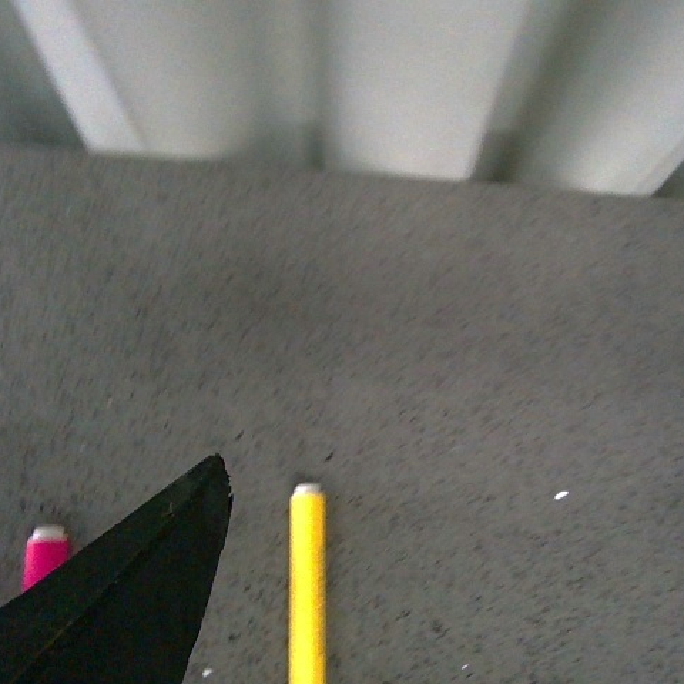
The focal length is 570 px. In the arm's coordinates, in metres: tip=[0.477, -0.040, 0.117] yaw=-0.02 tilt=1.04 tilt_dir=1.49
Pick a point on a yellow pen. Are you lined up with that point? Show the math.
Yellow pen: pixel (308, 499)
Going straight down, the gripper lands at: (371, 594)
Error right in the picture ≈ -0.035 m
Error up in the picture ≈ 0.043 m
Picture right, in the arm's axes = (cos(yaw), sin(yaw)) = (cos(-0.02), sin(-0.02)) = (1.000, -0.020)
Picture up, in the arm's axes = (-sin(yaw), cos(yaw)) = (0.020, 1.000)
Move = error right * picture right + error up * picture up = -0.035 * (1.000, -0.020) + 0.043 * (0.020, 1.000) = (-0.034, 0.044) m
New position = tip + move = (0.477, -0.040) + (-0.034, 0.044) = (0.443, 0.004) m
Length of the move = sqrt((-0.034)^2 + 0.044^2) = 0.056 m
Lined up (within 0.02 m)? 0.056 >= 0.02, so no
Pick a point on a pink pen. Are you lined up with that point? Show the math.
Pink pen: pixel (47, 549)
Going straight down, the gripper lands at: (371, 594)
Error right in the picture ≈ -0.153 m
Error up in the picture ≈ 0.014 m
Picture right, in the arm's axes = (cos(yaw), sin(yaw)) = (cos(-0.02), sin(-0.02)) = (1.000, -0.020)
Picture up, in the arm's axes = (-sin(yaw), cos(yaw)) = (0.020, 1.000)
Move = error right * picture right + error up * picture up = -0.153 * (1.000, -0.020) + 0.014 * (0.020, 1.000) = (-0.153, 0.017) m
New position = tip + move = (0.477, -0.040) + (-0.153, 0.017) = (0.324, -0.023) m
Length of the move = sqrt((-0.153)^2 + 0.017^2) = 0.154 m
Lined up (within 0.02 m)? 0.154 >= 0.02, so no
